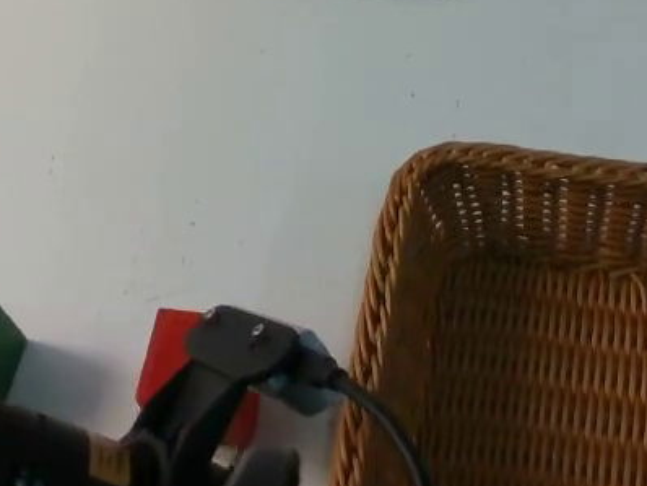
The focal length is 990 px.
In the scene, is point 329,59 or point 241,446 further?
point 329,59

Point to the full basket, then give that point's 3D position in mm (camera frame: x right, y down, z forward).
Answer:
(584, 386), at (131, 72, 498)

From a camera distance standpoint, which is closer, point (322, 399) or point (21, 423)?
point (21, 423)

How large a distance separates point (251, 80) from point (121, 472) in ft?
1.169

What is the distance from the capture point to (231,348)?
38.8 cm

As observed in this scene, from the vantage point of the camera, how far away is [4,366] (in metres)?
0.516

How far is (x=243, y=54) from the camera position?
64.2cm

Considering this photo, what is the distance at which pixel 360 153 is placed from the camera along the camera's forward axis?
593 mm

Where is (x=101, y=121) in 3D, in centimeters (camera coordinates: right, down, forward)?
(-13.8, -7.6, 62.2)

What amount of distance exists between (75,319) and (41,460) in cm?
25.1

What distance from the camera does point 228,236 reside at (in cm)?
56.9

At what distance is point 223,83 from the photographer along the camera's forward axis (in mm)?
630

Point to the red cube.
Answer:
(178, 361)

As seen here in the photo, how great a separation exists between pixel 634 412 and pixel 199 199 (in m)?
0.270

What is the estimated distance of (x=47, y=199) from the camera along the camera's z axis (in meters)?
0.594

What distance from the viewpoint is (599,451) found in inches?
18.87

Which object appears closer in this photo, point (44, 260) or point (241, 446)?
point (241, 446)

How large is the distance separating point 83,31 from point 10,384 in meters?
0.255

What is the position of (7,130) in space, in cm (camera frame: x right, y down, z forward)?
(-19.7, -7.0, 62.3)
